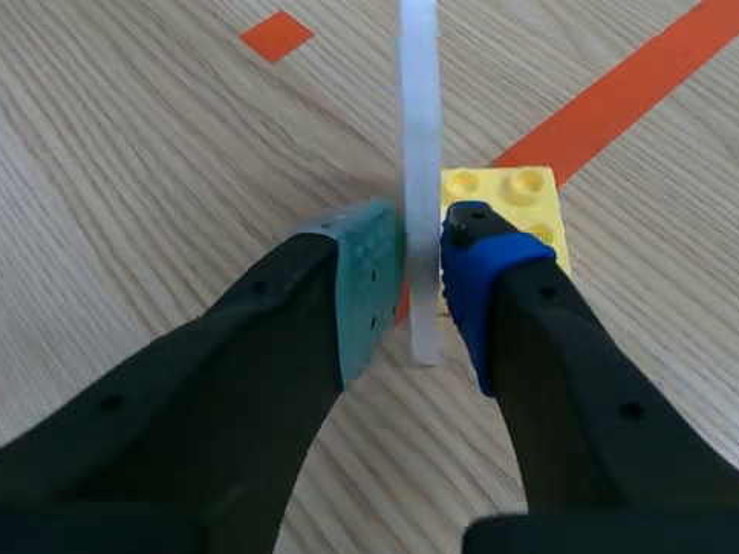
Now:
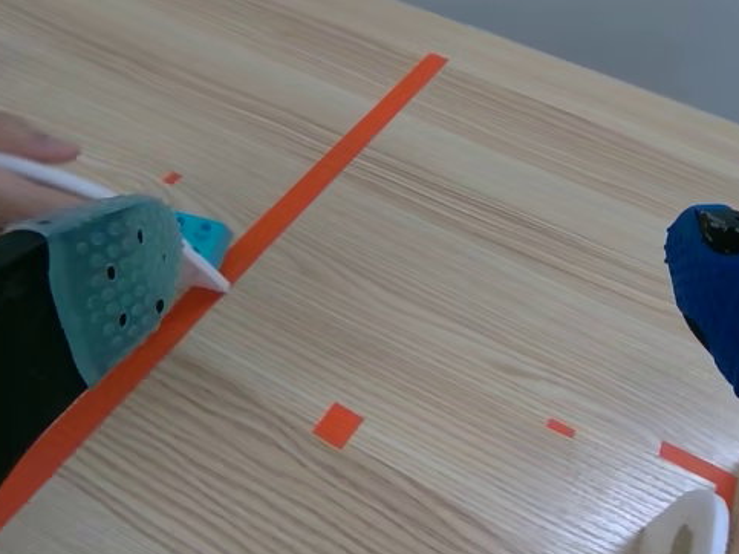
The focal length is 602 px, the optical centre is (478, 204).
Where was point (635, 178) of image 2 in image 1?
out of view
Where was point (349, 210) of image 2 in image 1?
out of view
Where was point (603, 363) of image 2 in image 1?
out of view
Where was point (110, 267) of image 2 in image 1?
on the gripper
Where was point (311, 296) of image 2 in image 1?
out of view
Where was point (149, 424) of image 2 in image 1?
[420, 407]
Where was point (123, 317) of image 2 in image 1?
on the gripper
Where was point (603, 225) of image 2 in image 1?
out of view
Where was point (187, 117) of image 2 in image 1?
out of view
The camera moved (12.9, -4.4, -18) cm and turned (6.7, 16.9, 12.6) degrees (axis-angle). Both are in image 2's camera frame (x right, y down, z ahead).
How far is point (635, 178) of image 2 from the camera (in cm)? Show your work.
Match in image 1: out of view, so can't triangulate
Depth: about 46.7 cm
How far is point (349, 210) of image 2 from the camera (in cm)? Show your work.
Match in image 1: out of view, so can't triangulate
Depth: about 41.3 cm
